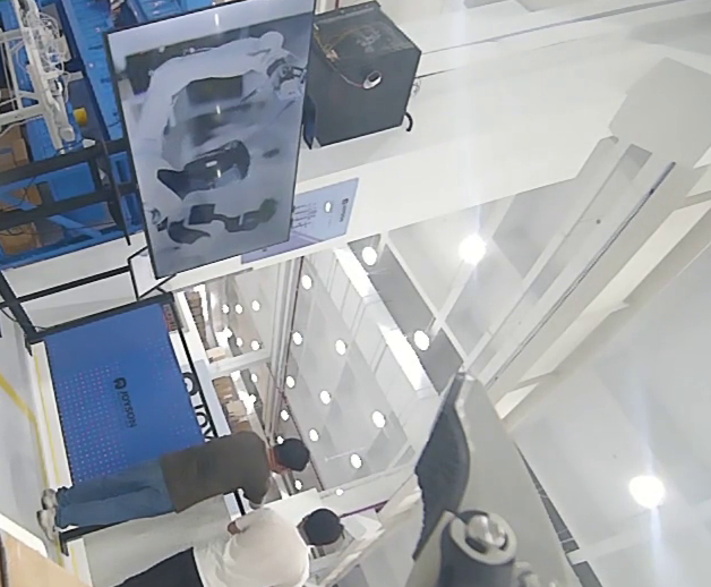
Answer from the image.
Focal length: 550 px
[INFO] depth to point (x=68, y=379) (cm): 338
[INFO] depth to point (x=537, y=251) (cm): 526
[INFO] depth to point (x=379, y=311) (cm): 616
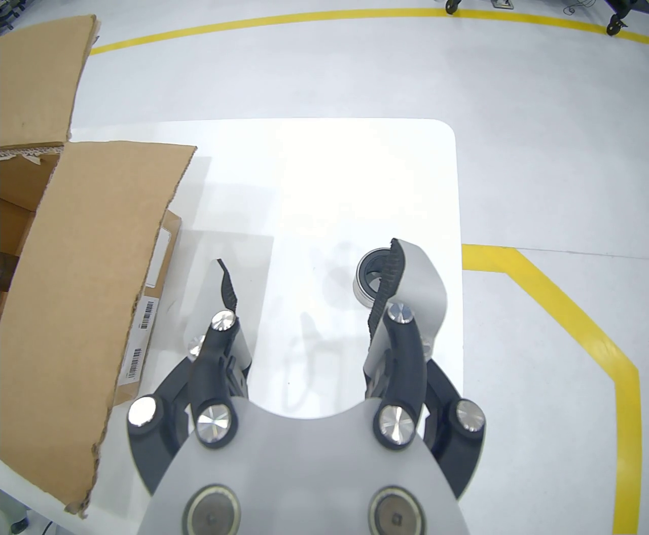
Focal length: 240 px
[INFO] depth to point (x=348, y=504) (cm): 4
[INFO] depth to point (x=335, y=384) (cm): 26
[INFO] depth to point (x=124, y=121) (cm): 132
